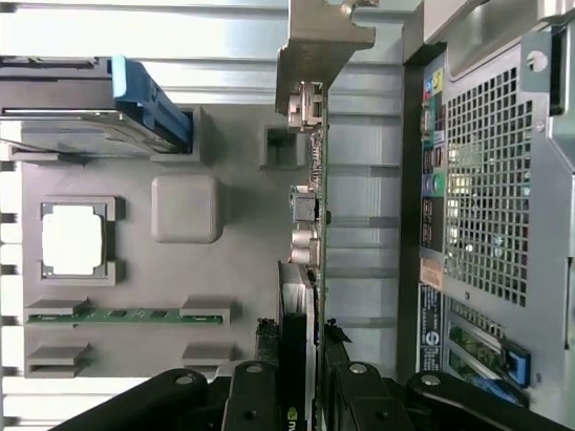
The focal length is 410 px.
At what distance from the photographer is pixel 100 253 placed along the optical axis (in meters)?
0.293

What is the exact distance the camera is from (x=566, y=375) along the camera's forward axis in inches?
6.25

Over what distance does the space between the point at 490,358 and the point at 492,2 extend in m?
0.188

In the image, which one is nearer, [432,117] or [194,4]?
[432,117]

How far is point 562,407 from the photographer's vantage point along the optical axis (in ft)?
0.525

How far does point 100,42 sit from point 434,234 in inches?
11.19

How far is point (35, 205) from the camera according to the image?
303mm

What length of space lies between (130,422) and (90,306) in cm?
25.4

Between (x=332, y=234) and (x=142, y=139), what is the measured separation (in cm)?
16.2

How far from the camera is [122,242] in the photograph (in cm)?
30.8

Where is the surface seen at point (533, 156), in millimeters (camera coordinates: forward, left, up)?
(177, -105, 25)

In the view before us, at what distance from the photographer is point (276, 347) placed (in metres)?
0.127

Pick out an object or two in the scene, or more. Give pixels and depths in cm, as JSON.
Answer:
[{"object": "gpu", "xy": [307, 238], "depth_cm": 14.8}]

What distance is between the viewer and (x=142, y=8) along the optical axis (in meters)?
0.310

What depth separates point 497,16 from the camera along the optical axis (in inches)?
8.25

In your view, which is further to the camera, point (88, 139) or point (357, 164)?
point (357, 164)

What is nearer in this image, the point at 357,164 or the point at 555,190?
the point at 555,190

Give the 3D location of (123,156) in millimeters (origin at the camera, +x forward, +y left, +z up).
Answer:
(298, 120, 43)
